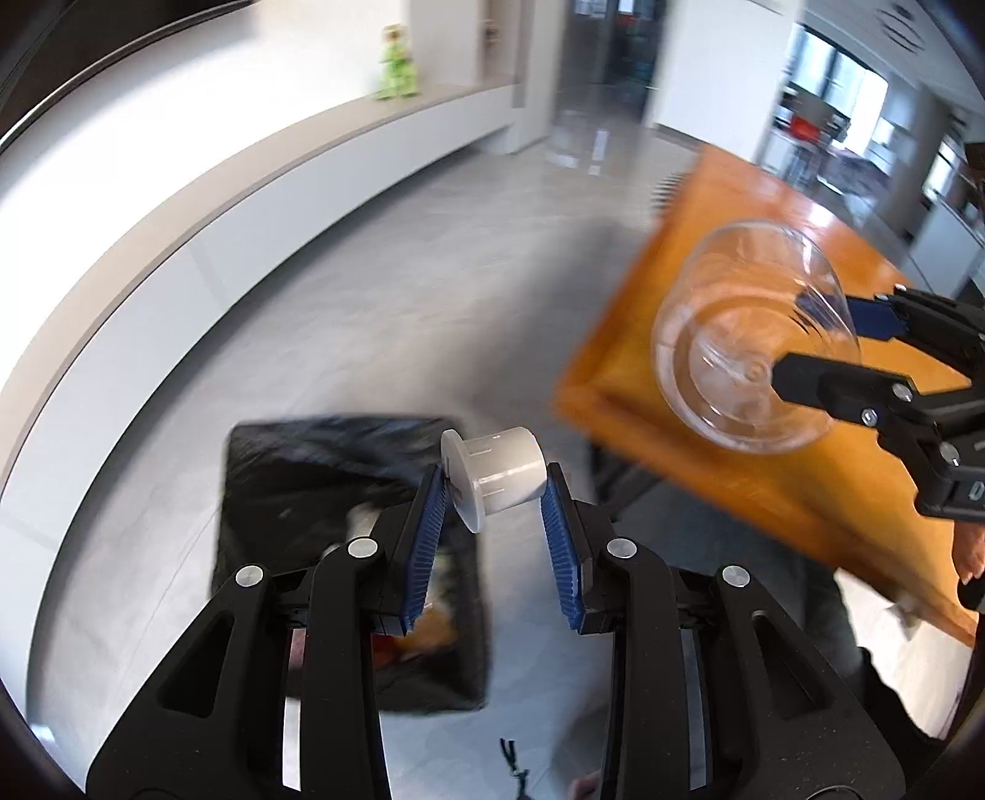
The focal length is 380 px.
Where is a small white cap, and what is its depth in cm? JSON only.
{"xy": [494, 473], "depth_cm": 10.8}
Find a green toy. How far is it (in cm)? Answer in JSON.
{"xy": [394, 79], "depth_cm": 78.4}
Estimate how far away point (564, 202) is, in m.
1.178
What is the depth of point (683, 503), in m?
0.633
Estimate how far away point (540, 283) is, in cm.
92.3
